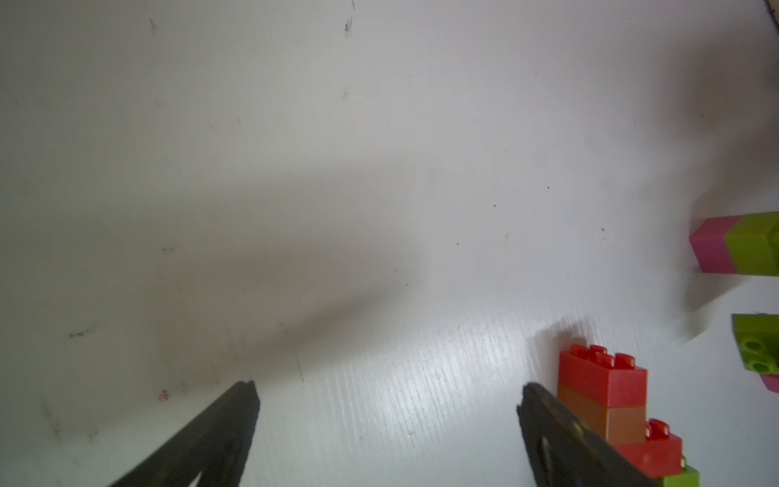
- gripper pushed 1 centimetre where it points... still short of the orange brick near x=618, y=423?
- Yep
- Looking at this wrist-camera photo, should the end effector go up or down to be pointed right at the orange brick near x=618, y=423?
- Down
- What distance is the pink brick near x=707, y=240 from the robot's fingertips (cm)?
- About 27.5 centimetres
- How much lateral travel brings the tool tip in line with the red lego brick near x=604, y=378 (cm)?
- Right: 12.3 centimetres
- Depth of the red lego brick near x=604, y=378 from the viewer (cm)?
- About 15.4 centimetres
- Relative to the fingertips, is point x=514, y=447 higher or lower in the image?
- Lower
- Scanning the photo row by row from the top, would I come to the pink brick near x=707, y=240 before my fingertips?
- Yep
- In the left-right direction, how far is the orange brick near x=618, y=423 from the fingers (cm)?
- Right: 12.9 centimetres
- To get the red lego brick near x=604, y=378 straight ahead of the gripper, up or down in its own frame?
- Down
